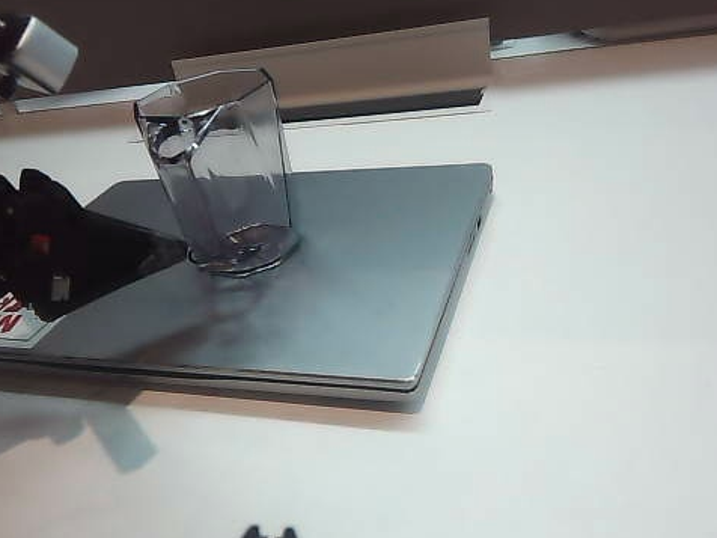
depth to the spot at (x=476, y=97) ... 0.660 metres
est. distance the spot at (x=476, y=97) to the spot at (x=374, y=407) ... 0.422 metres
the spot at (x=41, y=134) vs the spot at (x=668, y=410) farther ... the spot at (x=41, y=134)
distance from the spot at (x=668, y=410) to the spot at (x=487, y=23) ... 0.500 metres
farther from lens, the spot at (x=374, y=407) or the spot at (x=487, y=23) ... the spot at (x=487, y=23)
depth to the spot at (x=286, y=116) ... 0.729 metres
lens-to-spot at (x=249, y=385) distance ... 0.335 metres
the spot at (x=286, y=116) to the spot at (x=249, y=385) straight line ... 0.452 metres
